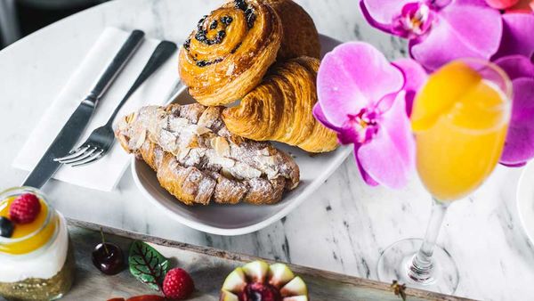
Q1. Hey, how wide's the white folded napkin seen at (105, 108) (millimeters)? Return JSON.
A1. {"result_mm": 90}

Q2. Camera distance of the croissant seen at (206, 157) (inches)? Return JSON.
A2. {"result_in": 34.7}

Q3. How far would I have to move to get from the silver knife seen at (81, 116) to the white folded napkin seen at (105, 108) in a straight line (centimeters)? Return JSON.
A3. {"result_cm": 2.5}

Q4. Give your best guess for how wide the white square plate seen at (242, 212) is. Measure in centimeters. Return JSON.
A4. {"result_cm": 17.4}

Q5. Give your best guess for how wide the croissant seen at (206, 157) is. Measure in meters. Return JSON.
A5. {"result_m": 0.086}

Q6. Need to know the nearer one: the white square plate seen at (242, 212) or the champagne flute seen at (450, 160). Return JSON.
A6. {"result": "champagne flute"}

